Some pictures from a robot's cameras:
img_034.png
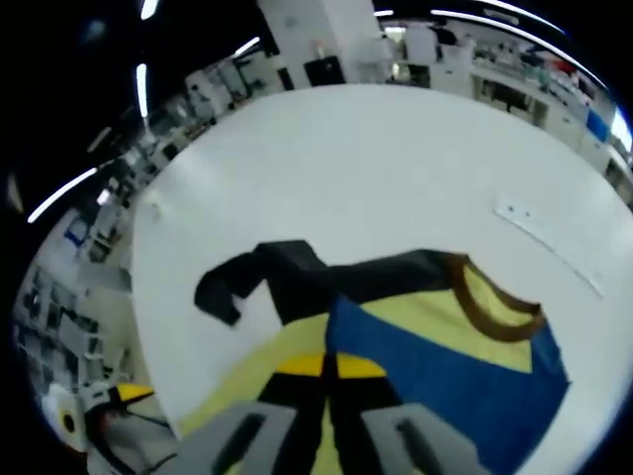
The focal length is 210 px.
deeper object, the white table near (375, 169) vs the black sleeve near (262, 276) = The white table.
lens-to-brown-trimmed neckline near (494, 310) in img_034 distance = 16.0 centimetres.
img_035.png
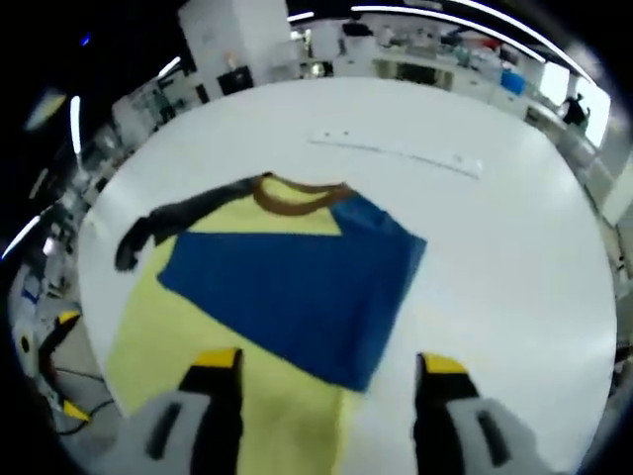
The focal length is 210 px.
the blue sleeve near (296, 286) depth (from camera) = 19.2 centimetres.
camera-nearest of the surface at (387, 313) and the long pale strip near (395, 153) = The surface at (387, 313).
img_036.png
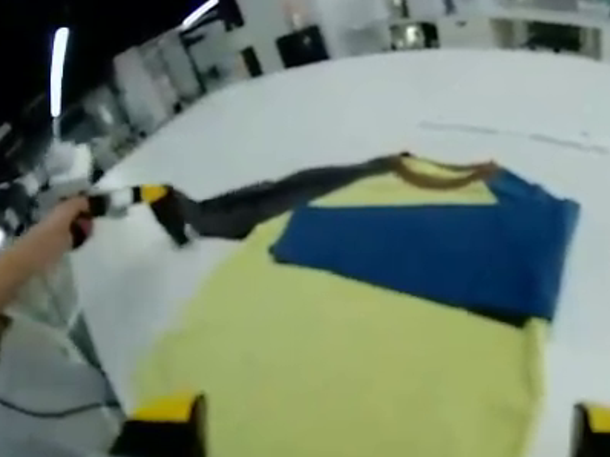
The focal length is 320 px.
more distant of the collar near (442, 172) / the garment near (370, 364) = The collar.
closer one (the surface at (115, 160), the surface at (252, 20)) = The surface at (252, 20).
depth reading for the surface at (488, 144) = 38.0 centimetres.
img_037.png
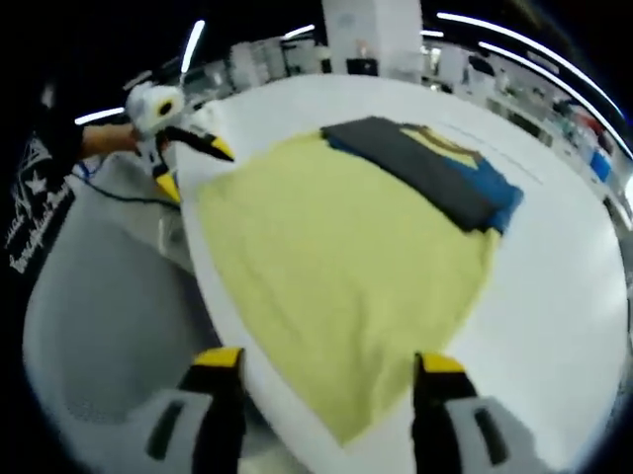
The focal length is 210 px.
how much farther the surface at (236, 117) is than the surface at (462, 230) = 37.7 centimetres.
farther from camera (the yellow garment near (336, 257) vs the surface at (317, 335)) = The yellow garment near (336, 257).
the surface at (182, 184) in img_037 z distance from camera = 31.2 centimetres.
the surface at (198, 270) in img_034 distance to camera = 32.1 centimetres.
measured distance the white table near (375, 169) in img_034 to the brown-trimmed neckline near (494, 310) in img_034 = 28.6 centimetres.
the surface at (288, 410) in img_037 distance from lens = 11.2 centimetres.
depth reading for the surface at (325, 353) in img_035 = 15.7 centimetres.
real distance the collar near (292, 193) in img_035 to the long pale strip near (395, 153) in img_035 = 17.9 centimetres.
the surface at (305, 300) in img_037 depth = 16.0 centimetres.
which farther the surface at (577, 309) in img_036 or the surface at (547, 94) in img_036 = The surface at (547, 94) in img_036.
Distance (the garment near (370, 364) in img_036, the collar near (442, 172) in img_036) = 24.7 centimetres.
